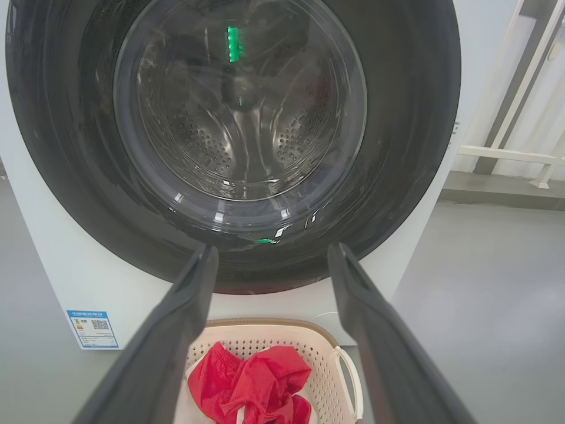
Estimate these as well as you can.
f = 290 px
Prompt: The spot at (523,122) or the spot at (394,275), farther from camera?
Response: I'd go with the spot at (523,122).

Prompt: Estimate the distance between the camera and the spot at (281,335).
Response: Looks like 0.544 m.

Prompt: Tell me if the spot at (85,172) is farther away than the spot at (441,348).
Response: No

Prompt: distance from camera to the spot at (235,339)?
Response: Approximately 0.535 m.

